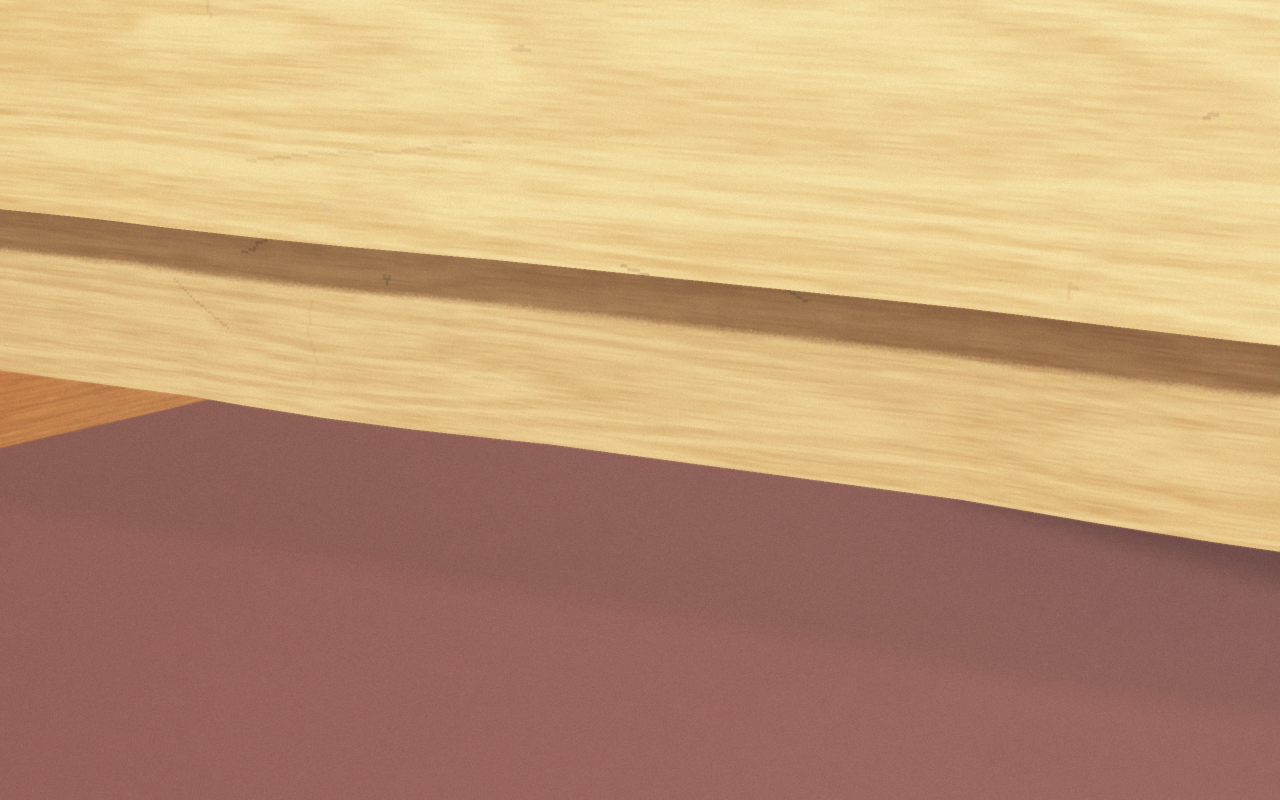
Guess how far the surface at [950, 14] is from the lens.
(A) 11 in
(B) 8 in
B
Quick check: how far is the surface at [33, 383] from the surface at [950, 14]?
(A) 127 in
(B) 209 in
A
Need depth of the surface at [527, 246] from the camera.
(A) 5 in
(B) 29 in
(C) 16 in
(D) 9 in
D
